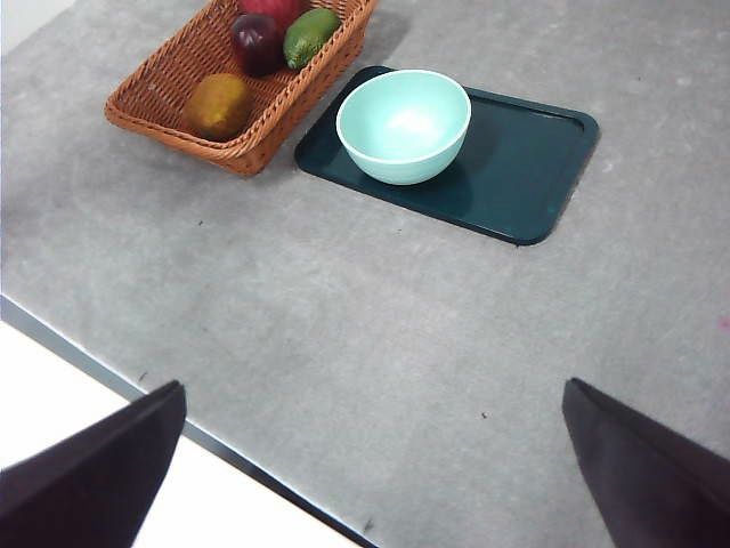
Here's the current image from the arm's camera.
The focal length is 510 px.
the spot at pixel (x=595, y=177) depth estimate (inches) ... 18.2
range to the spot at pixel (x=189, y=395) (inches) ... 16.0
the golden oval fruit at (x=220, y=105) distance from lens (inches) ... 20.3
depth of the spot at pixel (x=582, y=349) (inches) ... 15.0
real distance the golden oval fruit at (x=220, y=105) to the spot at pixel (x=446, y=435) (inches) ... 14.9
the spot at pixel (x=603, y=433) compared to the spot at pixel (x=446, y=435), nearer ... spot at pixel (x=603, y=433)
the spot at pixel (x=582, y=349) to the spot at pixel (x=595, y=177) dist (inches) ... 6.7
